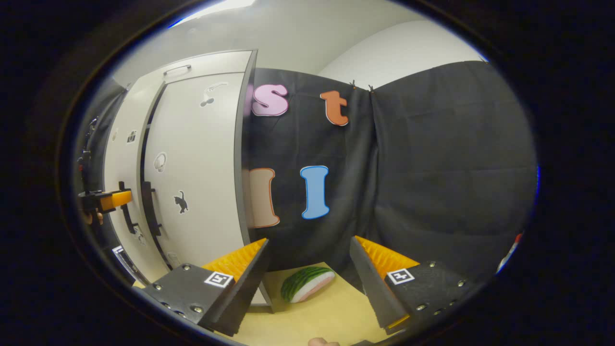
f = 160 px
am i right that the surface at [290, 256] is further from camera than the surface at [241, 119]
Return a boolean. true
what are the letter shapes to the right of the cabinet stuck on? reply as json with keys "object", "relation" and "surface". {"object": "letter shapes", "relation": "on", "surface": "black curtain"}
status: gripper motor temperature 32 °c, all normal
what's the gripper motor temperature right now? 32 °c
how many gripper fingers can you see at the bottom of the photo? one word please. two
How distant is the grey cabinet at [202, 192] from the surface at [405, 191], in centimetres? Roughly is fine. 92
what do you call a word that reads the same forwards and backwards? a palindrome
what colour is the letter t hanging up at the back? the letter t is orange.
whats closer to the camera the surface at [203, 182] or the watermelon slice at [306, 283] surface at [203, 182]
